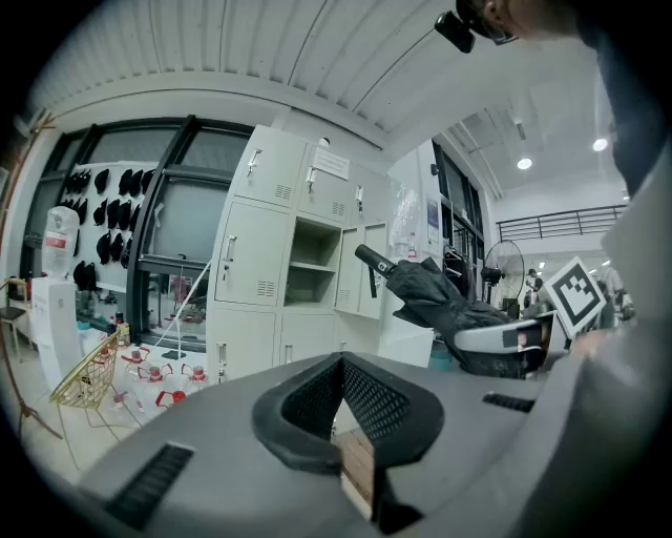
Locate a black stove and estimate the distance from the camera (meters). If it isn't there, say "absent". absent
I want to know how far the spot at (319, 343) is from the camera. Roughly 0.733 m from the viewpoint.
Give the pixel coordinates of the umbrella. If it isn't there, say "absent". (440, 299)
